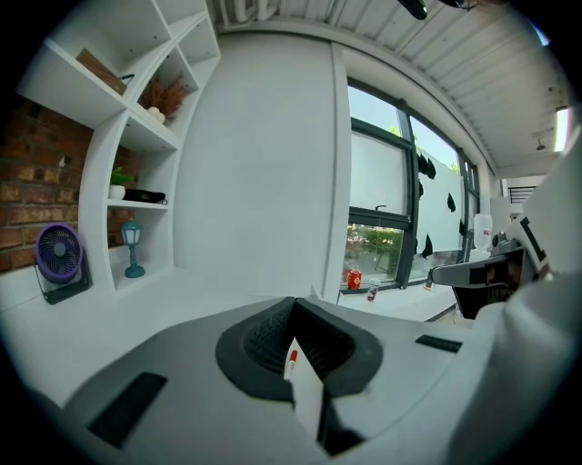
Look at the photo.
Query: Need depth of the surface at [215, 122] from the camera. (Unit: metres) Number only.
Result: 0.533
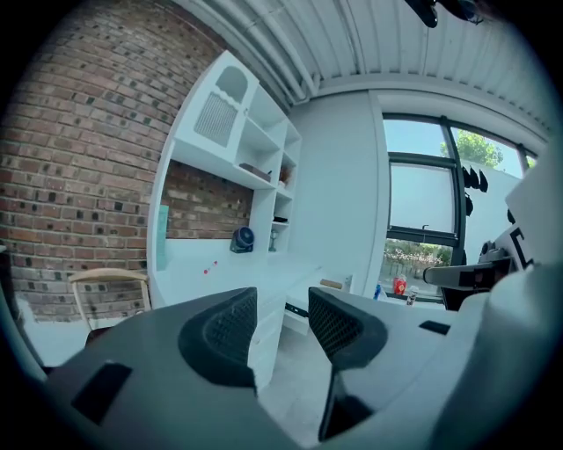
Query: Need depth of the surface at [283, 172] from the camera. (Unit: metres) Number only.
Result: 1.108
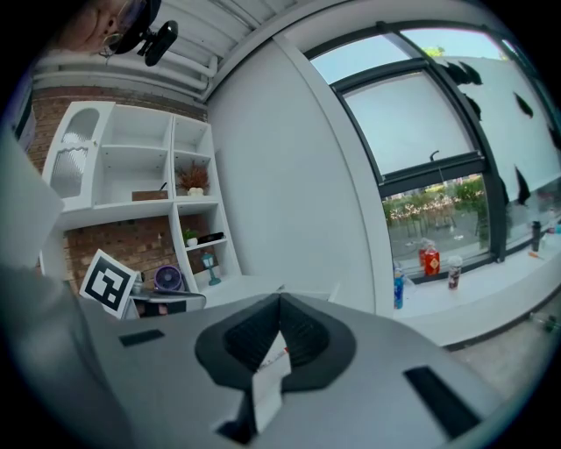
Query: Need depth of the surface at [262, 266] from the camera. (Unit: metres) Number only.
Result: 0.836
